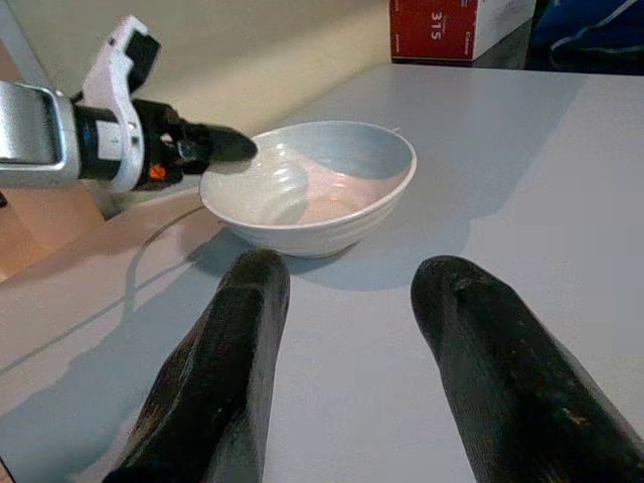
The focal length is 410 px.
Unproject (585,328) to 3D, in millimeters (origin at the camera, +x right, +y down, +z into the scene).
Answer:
(143, 49, 222)

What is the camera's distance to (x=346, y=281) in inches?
11.03

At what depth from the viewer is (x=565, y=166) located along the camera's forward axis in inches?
14.06

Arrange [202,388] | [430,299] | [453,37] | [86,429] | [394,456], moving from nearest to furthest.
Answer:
[202,388], [430,299], [394,456], [86,429], [453,37]

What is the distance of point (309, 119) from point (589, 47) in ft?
1.404

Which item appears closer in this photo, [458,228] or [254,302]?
[254,302]

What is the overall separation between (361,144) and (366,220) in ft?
0.352

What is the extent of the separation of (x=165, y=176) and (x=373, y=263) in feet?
0.504

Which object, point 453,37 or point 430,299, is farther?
point 453,37

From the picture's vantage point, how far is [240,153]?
316mm

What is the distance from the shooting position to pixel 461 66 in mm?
657

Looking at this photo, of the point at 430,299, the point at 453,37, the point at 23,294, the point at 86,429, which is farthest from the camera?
the point at 453,37

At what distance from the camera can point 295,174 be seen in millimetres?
364

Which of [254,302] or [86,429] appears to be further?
[86,429]

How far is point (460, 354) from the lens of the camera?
0.252 ft

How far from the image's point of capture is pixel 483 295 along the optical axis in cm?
7.5

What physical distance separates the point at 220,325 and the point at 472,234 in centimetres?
26.6

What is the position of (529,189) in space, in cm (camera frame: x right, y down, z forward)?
(17.0, -4.0, 33.5)

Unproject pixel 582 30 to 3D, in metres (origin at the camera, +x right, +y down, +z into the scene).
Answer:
(0.377, -0.302, 0.594)

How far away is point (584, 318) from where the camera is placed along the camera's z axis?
227mm

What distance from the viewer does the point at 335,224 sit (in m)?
0.255

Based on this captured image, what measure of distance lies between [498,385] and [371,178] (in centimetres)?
29.1
